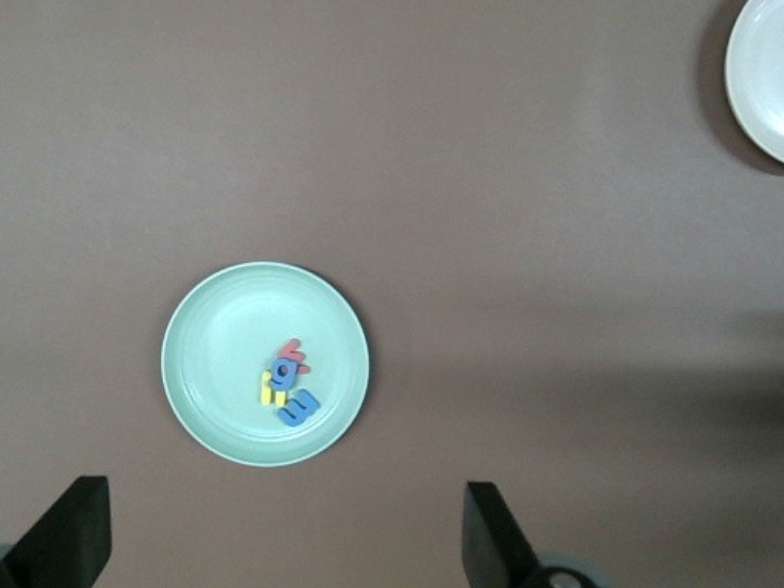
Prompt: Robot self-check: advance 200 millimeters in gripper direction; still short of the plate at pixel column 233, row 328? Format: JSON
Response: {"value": true}

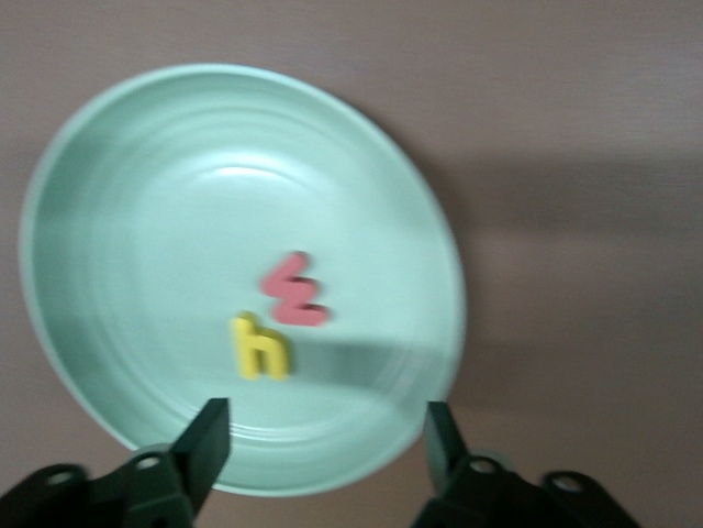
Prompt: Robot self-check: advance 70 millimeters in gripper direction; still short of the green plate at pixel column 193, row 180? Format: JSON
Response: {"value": false}

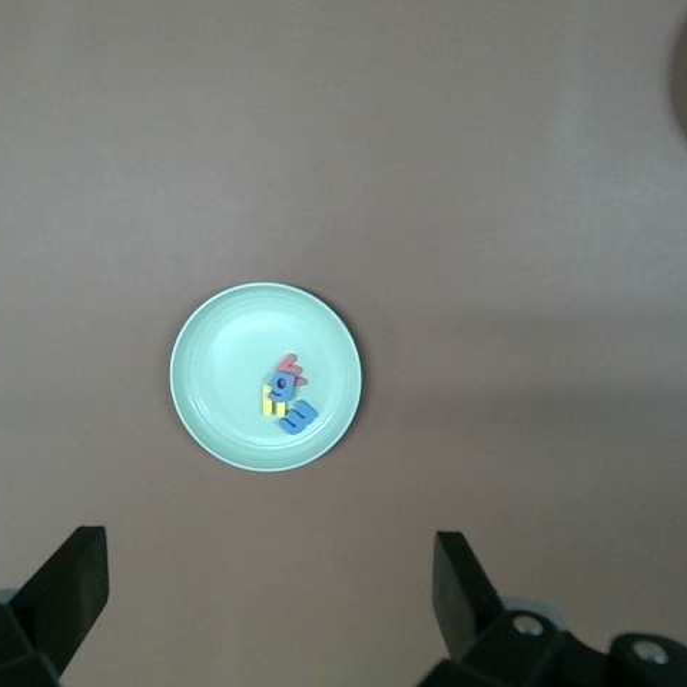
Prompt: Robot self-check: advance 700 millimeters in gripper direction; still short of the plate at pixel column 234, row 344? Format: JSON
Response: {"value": false}

